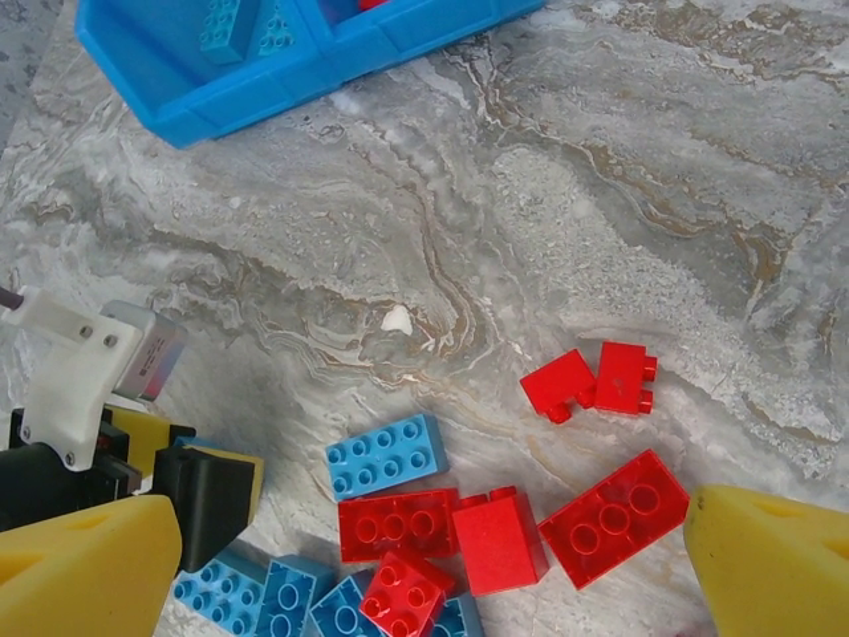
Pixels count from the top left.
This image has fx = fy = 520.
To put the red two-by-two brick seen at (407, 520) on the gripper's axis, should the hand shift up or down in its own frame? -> down
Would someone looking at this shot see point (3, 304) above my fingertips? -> yes
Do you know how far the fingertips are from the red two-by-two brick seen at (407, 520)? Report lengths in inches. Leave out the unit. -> 7.4
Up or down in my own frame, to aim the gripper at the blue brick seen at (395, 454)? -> down
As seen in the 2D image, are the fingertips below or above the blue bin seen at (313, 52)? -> below
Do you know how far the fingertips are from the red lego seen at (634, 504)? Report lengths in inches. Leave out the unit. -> 6.8
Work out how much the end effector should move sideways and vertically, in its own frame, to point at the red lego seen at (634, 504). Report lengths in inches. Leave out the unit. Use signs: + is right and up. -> [3.6, -4.0]
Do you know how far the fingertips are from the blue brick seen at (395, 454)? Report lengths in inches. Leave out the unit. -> 7.5
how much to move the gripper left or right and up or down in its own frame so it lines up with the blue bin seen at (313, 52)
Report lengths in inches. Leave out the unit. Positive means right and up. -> [-2.8, 3.4]
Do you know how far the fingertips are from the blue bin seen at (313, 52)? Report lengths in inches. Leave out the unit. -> 12.7
